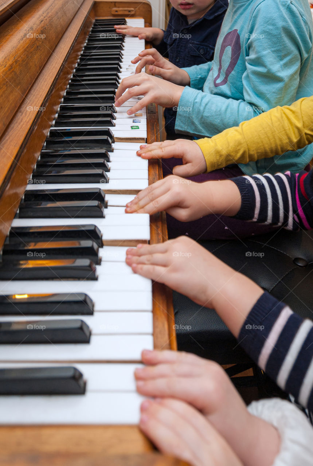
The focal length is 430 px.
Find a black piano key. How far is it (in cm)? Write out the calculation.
Pixel: (55, 233)
Edges: (9, 233), (101, 232)
Size in pixels = sqrt((101 - 9)^2 + (233 - 232)^2) = 92 px
Physical size ≈ 9.3 cm
Depth = focal length * physical size / size in pixels = 430 * 9.3 / 92 = 43.5 cm
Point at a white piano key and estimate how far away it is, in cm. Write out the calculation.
Pixel: (99, 222)
Edges: (12, 221), (149, 222)
Size in pixels = sqrt((149 - 12)^2 + (222 - 221)^2) = 137 px
Physical size ≈ 14.8 cm
Depth = focal length * physical size / size in pixels = 430 * 14.8 / 137 = 46.5 cm
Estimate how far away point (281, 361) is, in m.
0.389
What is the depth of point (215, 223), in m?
0.621
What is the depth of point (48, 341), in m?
0.360
